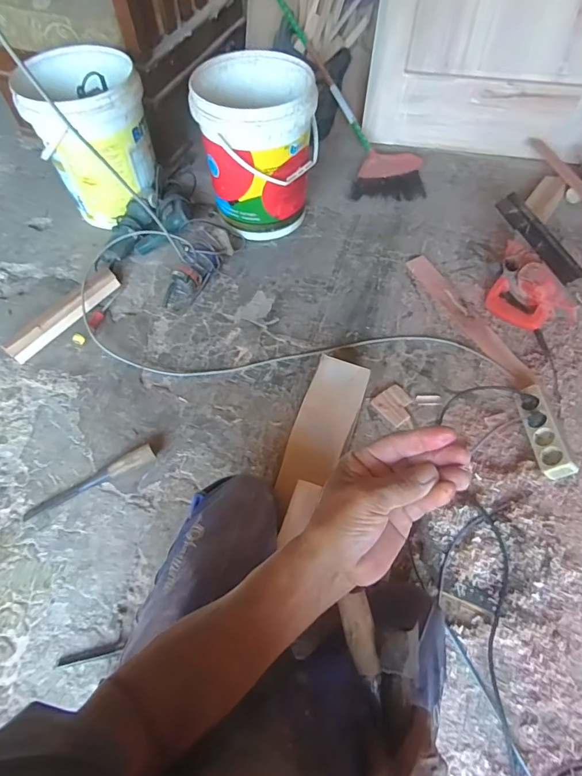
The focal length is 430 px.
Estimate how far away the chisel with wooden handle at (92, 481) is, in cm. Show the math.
Endpoints: (23, 515), (152, 450)
Physical size ≈ 29.6 cm
Apparent size = √((152 - 23)² + (515 - 450)²) = 144 px
Depth = focal length · physical size / apparent size = 430 · 29.6 / 144 = 88.4 cm
